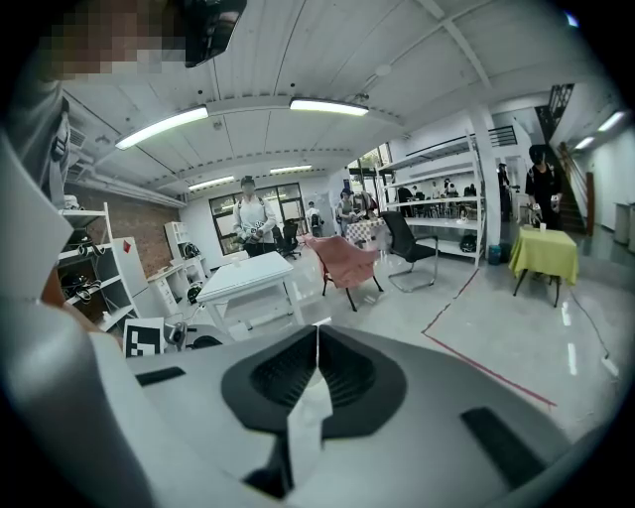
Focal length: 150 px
Of point (x=391, y=274) and point (x=318, y=196), nearest the camera position is point (x=391, y=274).
From the camera's viewpoint, the farther of point (x=212, y=253) and point (x=240, y=298) is point (x=212, y=253).
From the lens, point (x=365, y=312) is about 4.9 feet away.
